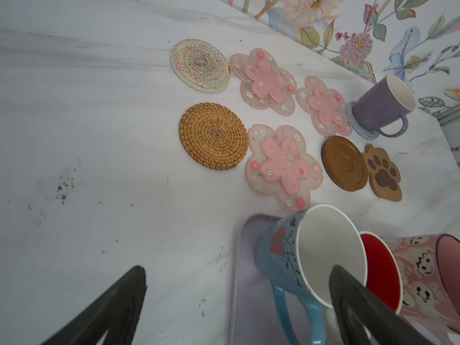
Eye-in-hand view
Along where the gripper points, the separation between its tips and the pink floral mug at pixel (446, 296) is 5.4 cm.
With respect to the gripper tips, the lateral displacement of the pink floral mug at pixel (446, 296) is 20.8 cm to the right.
